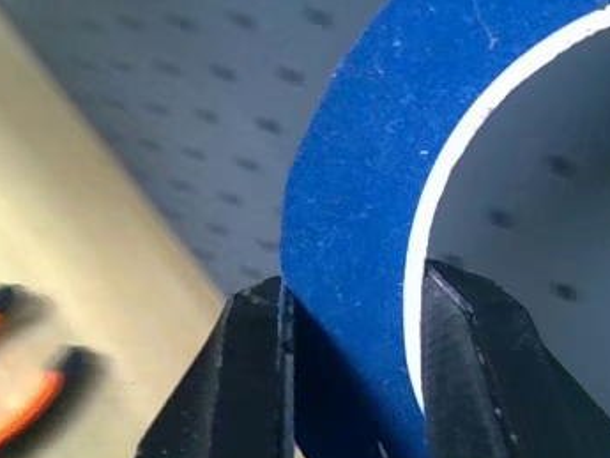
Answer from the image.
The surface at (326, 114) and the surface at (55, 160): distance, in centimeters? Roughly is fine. roughly 25 cm
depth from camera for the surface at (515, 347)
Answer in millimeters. 76 mm, roughly.
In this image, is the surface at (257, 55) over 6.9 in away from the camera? yes
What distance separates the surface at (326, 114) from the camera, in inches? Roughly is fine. The camera is 4 in from the surface at (326, 114).
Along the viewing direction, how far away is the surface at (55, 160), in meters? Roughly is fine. 0.32 m from the camera.
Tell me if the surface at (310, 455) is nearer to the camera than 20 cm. yes
